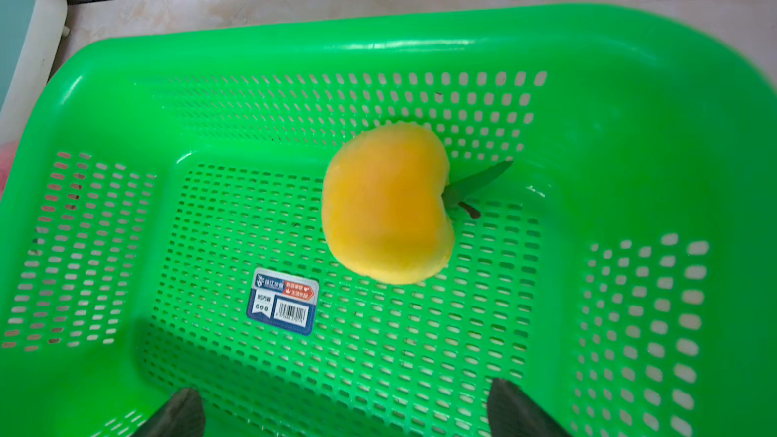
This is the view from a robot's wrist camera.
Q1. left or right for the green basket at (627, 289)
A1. Looks like right.

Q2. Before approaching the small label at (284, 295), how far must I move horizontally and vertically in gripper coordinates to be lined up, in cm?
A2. It's 4.5 cm to the left and 6.6 cm down.

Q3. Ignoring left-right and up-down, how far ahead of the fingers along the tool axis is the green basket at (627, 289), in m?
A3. About 0.049 m.

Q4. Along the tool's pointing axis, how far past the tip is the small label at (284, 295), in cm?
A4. The small label at (284, 295) is 12.6 cm ahead.

